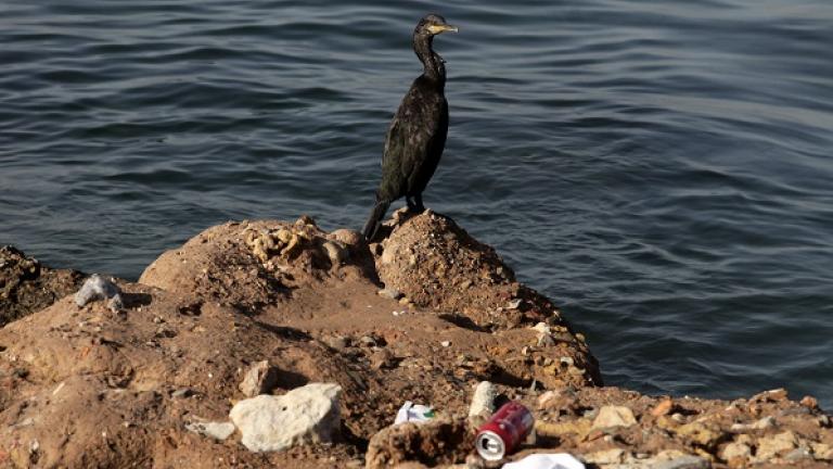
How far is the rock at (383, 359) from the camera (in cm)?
1000.0
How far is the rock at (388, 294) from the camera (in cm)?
1158.6
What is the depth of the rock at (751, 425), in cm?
833.6
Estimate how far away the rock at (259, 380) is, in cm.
892.6
